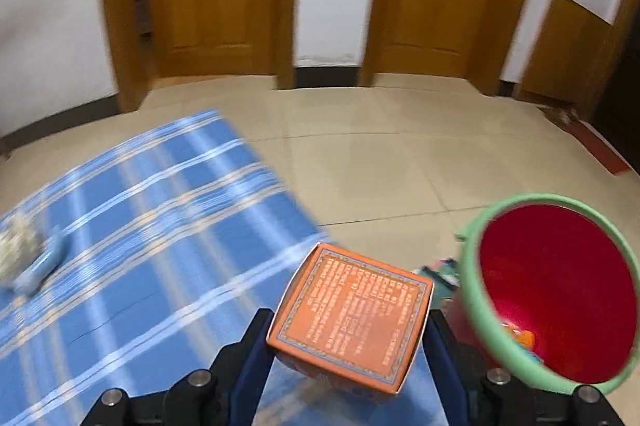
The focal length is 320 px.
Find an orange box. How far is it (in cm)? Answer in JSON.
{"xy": [350, 320], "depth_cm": 10.2}
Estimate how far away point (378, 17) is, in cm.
135.7
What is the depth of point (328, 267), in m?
0.115
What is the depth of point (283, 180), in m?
1.089
